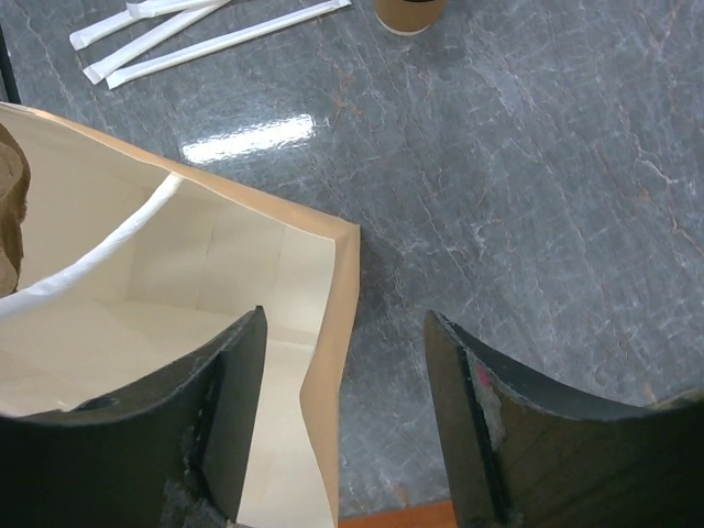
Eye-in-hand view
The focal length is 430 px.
Prompt: The point at <549, 197> vs the point at <444, 351>: is the first one nearer the camera? True or false?
Response: False.

Prompt: What's the distance from my viewpoint to the point at <235, 380>?
Response: Approx. 112 mm.

Prompt: distance from camera to the point at <118, 90>?
Response: Approx. 407 mm.

Prompt: What depth does the camera see the point at <503, 213> at?
Response: Approx. 413 mm.

Prompt: Distance of the point at <436, 180> from the lens?
Response: Approx. 411 mm.

